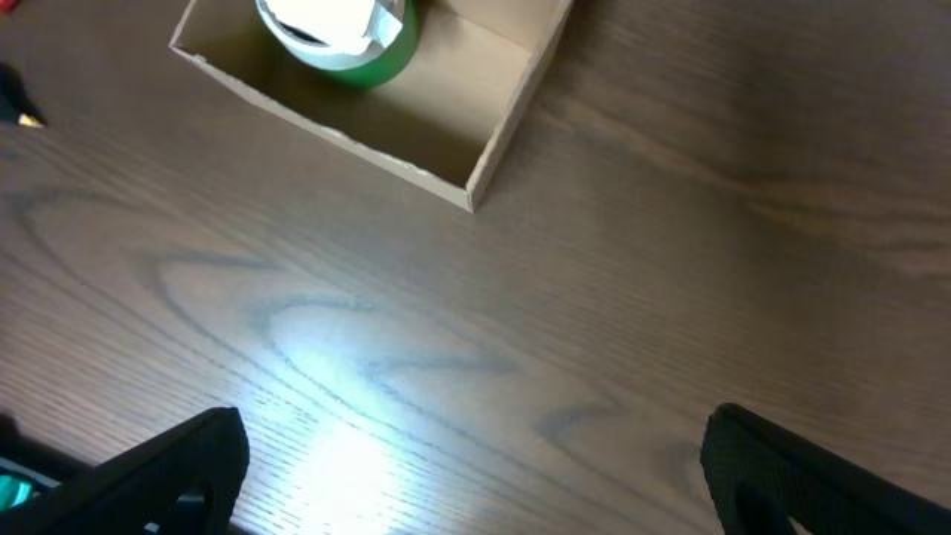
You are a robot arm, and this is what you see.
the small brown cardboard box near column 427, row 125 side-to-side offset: Left by 35 millimetres
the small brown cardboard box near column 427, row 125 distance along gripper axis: 303 millimetres
